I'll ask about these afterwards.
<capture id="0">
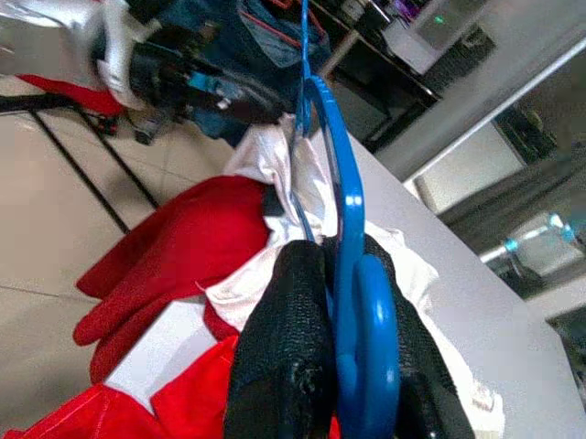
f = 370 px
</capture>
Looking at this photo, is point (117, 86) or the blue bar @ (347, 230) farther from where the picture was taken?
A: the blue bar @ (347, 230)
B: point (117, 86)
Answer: B
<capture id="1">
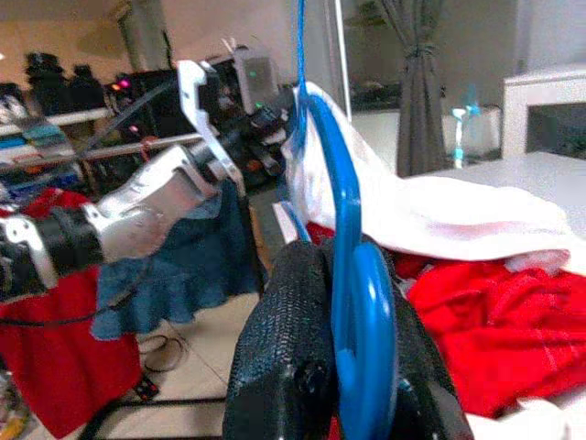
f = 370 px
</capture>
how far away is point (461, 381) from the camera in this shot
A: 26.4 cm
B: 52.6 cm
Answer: A
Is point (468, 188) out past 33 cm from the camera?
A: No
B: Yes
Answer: B
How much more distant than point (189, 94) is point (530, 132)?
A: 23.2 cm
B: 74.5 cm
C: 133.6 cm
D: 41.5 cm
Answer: B
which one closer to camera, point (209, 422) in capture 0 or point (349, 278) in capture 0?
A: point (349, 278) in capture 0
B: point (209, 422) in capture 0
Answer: A
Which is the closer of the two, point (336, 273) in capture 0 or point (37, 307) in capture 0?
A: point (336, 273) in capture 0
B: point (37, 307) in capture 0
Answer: A
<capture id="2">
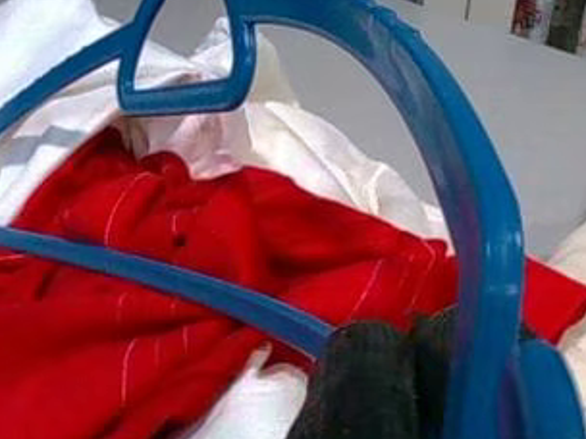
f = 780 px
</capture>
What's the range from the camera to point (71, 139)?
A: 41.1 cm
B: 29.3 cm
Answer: B
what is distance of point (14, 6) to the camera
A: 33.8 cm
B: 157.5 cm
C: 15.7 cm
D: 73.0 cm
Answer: A
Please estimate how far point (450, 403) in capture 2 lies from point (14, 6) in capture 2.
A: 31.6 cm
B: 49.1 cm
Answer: A
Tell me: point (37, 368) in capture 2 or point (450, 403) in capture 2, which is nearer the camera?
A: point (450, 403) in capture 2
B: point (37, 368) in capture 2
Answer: A
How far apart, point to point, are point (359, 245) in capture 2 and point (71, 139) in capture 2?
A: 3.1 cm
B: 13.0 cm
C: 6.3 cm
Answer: B
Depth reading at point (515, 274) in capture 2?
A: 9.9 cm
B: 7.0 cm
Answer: B
